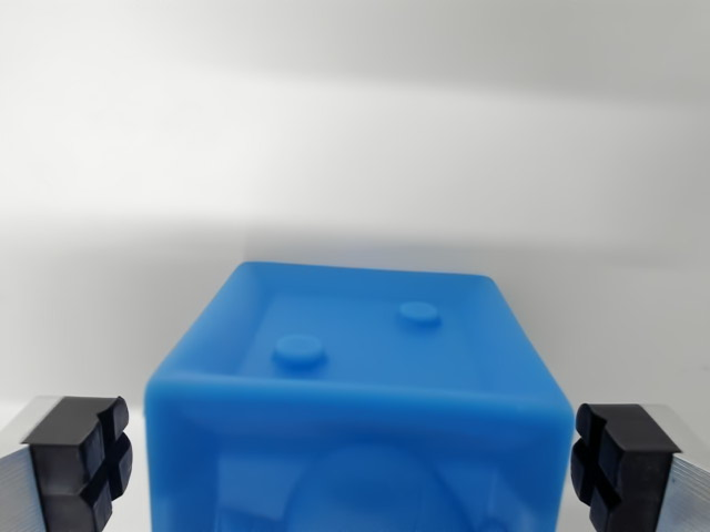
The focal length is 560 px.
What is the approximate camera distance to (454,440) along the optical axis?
2.89 inches

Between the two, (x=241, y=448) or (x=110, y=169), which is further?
(x=110, y=169)

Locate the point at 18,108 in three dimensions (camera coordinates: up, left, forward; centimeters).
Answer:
(3.1, 6.7, 11.0)

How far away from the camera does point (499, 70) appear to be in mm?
107

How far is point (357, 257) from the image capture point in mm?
118

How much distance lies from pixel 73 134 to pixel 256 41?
0.134ft

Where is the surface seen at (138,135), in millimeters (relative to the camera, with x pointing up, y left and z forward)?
(26, 45, 112)

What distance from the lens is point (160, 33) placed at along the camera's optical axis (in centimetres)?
10.6

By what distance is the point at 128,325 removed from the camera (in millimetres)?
123

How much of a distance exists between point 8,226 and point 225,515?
80 millimetres

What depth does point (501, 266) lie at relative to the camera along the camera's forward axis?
0.119m

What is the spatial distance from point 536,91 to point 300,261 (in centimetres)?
5.8

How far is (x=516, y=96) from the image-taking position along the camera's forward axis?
0.356 ft

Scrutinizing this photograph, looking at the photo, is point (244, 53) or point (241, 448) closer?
point (241, 448)

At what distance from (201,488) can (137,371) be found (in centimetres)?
6.0

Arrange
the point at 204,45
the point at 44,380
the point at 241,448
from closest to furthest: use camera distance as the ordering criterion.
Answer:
1. the point at 241,448
2. the point at 204,45
3. the point at 44,380

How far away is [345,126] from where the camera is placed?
0.111m

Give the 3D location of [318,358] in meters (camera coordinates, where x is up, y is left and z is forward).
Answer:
(-0.013, 0.006, 0.080)

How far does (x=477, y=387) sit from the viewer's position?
2.96 inches

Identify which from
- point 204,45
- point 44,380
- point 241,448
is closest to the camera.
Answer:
point 241,448

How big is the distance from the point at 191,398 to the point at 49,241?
69mm

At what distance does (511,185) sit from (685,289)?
44mm
